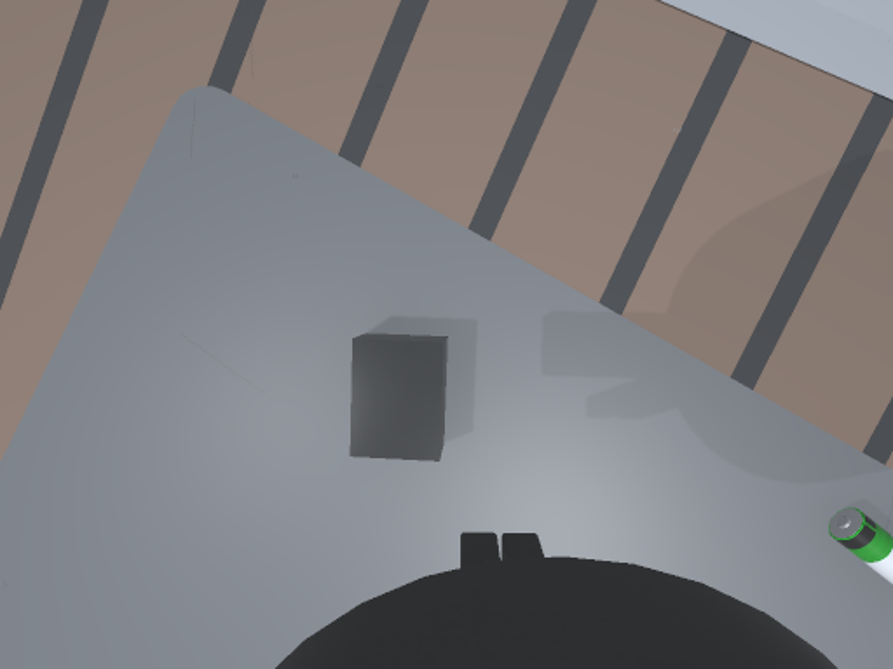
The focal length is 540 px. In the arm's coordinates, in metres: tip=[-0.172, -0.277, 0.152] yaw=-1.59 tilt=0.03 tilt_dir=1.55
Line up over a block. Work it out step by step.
Block: pixel (398, 396)
Where the gripper would land: (491, 451)
Error right in the picture: about -0.034 m
Error up in the picture: about 0.026 m
Picture right, in the arm's axes = (cos(yaw), sin(yaw)) = (cos(-1.59), sin(-1.59)) = (-0.019, -1.000)
Picture up, in the arm's axes = (-sin(yaw), cos(yaw)) = (1.000, -0.019)
Move = error right * picture right + error up * picture up = -0.034 * (-0.019, -1.000) + 0.026 * (1.000, -0.019) = (0.027, 0.034) m
New position = tip + move = (-0.172, -0.277) + (0.027, 0.034) = (-0.145, -0.243) m
Length of the move = sqrt(0.027^2 + 0.034^2) = 0.043 m
Already lined up (within 0.02 m)? 0.043 >= 0.02, so no
